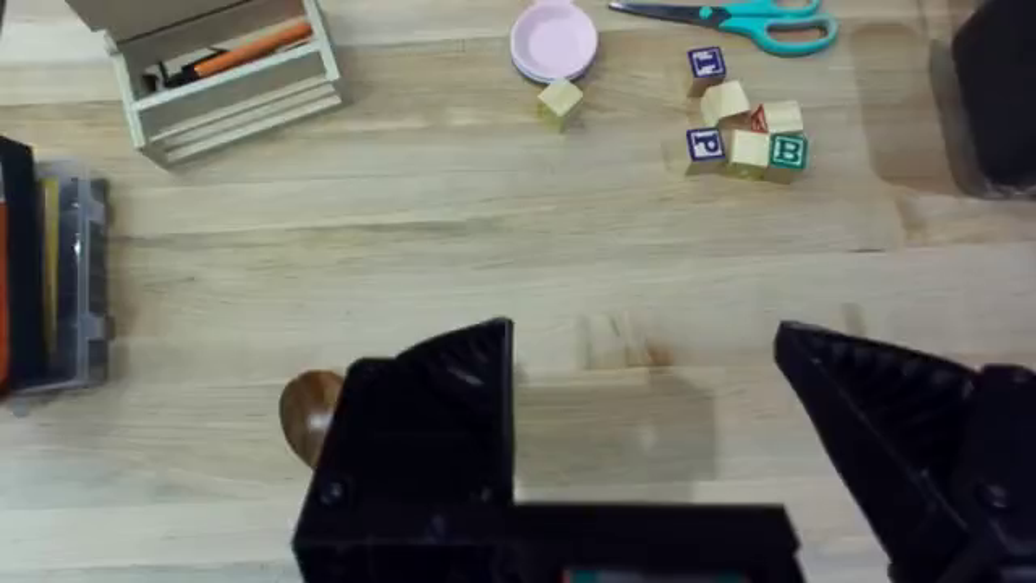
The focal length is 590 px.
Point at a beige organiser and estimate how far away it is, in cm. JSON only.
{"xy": [188, 119], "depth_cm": 54.9}
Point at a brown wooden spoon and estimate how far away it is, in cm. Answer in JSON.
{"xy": [311, 394], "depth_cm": 47.2}
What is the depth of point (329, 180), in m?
0.541
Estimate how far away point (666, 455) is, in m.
0.472
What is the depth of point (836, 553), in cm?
45.1
